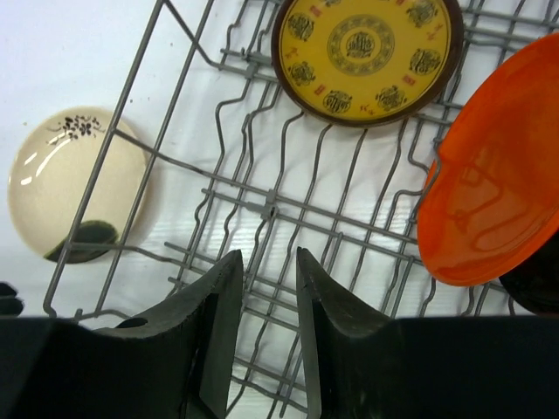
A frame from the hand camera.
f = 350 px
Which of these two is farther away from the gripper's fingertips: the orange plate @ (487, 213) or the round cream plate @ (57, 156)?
The round cream plate

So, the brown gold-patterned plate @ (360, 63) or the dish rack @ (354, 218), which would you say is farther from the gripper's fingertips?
The brown gold-patterned plate

